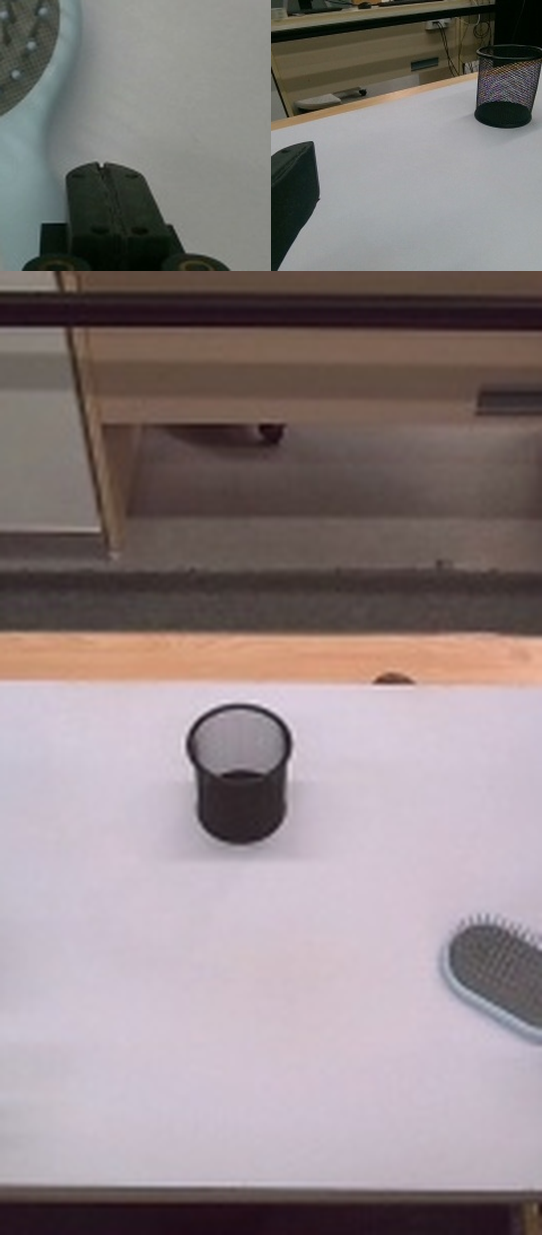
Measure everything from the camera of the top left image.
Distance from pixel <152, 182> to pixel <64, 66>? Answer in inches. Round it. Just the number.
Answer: 2
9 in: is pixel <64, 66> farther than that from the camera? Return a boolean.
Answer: false
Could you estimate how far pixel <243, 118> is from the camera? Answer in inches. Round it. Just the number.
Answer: 6
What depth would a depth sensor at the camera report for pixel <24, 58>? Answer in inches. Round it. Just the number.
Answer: 5
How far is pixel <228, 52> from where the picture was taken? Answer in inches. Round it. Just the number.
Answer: 6
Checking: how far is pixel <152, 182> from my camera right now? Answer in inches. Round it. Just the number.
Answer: 6
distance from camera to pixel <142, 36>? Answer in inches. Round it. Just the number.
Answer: 6
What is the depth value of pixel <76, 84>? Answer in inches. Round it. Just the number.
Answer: 6
